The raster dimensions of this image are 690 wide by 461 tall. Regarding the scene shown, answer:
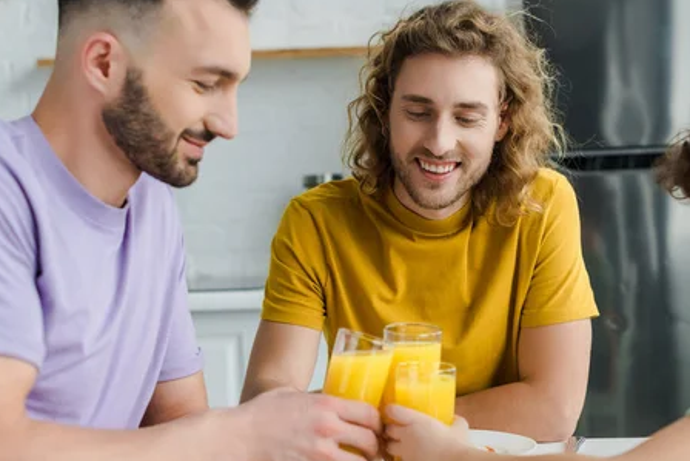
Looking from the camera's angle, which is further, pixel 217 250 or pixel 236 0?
pixel 217 250

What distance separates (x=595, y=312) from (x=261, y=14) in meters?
2.14

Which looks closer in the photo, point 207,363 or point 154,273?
point 154,273

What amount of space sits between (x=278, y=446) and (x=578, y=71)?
1909mm

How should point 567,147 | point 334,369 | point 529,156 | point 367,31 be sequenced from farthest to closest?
1. point 367,31
2. point 567,147
3. point 529,156
4. point 334,369

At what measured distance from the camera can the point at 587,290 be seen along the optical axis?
74.5 inches

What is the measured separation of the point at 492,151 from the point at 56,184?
37.5 inches

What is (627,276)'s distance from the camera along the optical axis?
9.27ft

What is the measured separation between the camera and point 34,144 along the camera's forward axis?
1.27 metres

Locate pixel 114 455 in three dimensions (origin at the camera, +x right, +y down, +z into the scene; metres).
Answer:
(-0.23, 0.22, 1.08)

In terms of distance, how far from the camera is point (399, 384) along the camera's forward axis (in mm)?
1240

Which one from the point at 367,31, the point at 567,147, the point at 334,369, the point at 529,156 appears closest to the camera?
the point at 334,369

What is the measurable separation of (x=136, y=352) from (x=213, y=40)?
41 cm

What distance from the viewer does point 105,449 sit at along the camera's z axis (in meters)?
1.08

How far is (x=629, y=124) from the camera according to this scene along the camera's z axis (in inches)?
111

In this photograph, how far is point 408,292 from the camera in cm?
192

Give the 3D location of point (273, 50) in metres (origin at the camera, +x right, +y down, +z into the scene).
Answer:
(-0.24, -0.60, 3.63)

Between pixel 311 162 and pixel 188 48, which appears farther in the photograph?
pixel 311 162

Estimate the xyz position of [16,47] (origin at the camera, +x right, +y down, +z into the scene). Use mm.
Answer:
(-1119, -624, 3724)

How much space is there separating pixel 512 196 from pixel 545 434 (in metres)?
0.45

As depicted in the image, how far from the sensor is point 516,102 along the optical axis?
2.03 m

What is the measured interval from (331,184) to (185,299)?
22.3 inches

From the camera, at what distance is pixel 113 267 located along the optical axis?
1.34 m
